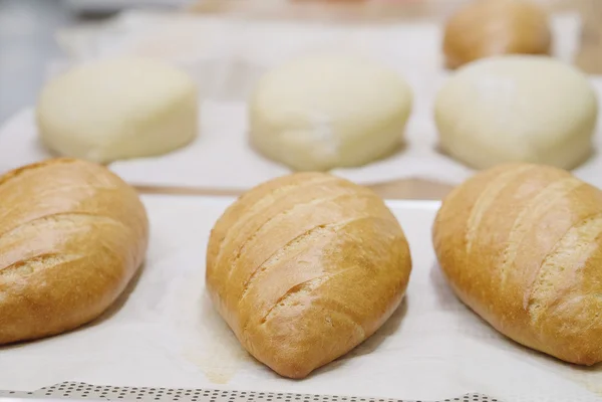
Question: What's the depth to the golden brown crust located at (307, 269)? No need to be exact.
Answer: ~68 cm.

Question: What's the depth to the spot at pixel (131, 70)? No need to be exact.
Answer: ~100 cm.

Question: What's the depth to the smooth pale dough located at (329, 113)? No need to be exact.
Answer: ~94 cm.

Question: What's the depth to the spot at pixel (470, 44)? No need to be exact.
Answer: ~113 cm.

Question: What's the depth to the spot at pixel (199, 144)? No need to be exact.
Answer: ~101 cm.

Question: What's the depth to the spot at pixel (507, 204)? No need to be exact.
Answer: ~72 cm.

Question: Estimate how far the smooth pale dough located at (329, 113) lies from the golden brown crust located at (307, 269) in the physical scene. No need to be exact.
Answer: ~29 cm.

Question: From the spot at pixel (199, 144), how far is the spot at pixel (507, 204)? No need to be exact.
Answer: ~37 cm.

